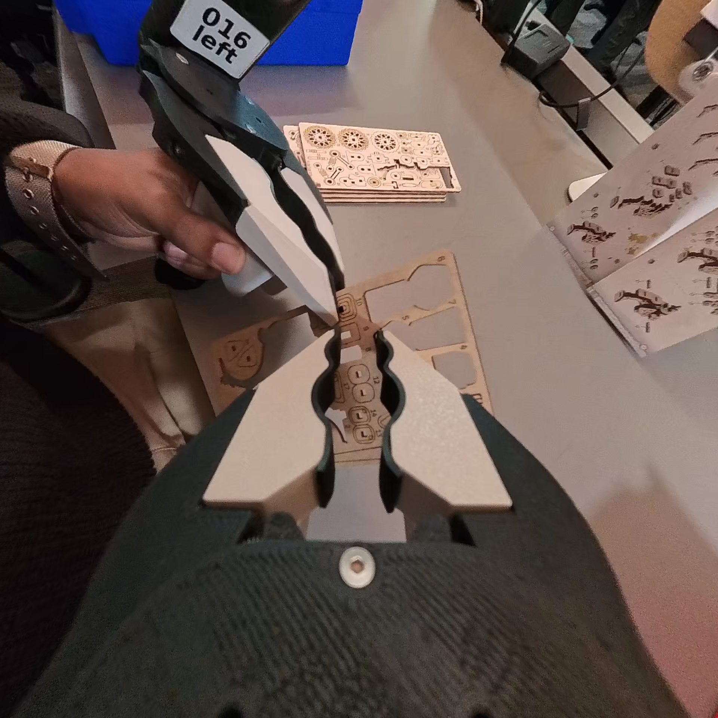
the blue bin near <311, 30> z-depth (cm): 33.8
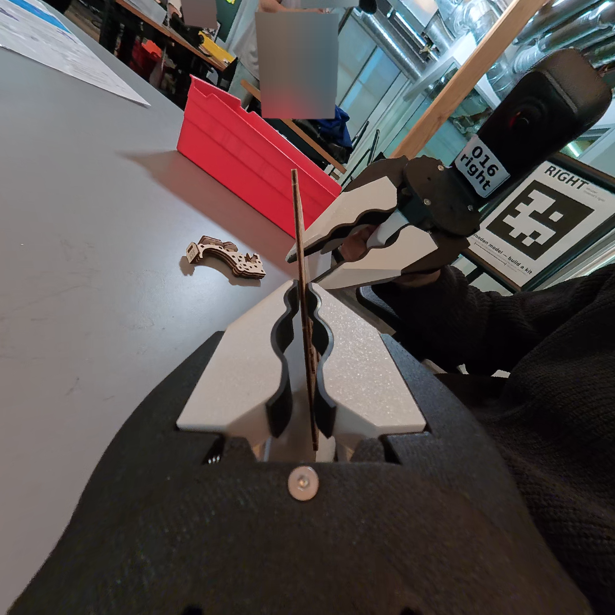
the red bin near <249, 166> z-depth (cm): 41.4
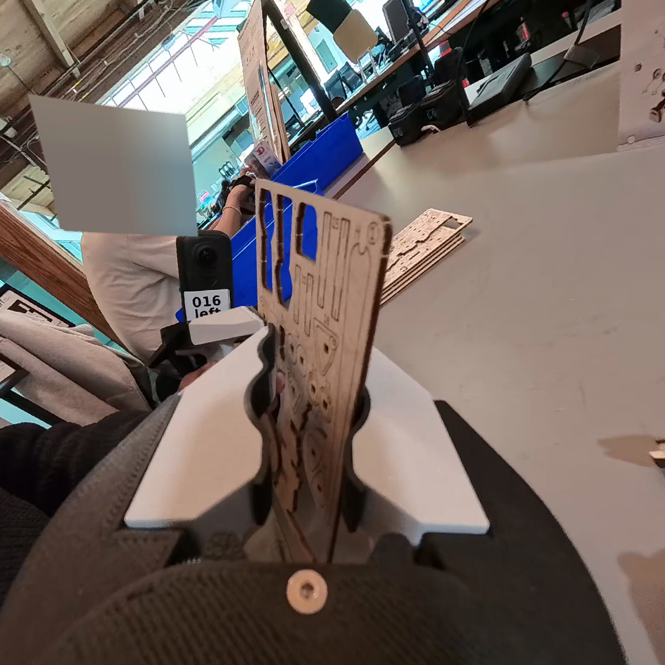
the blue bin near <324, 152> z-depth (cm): 92.1
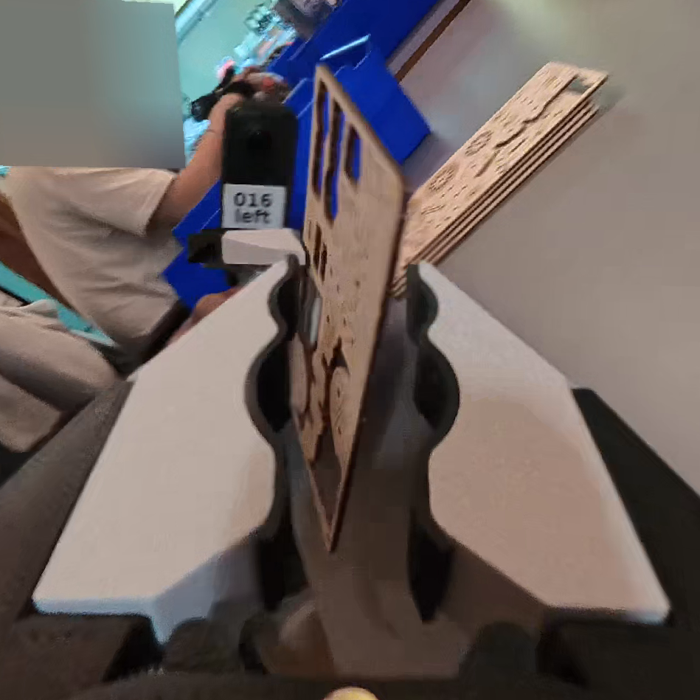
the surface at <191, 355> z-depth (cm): 10.1
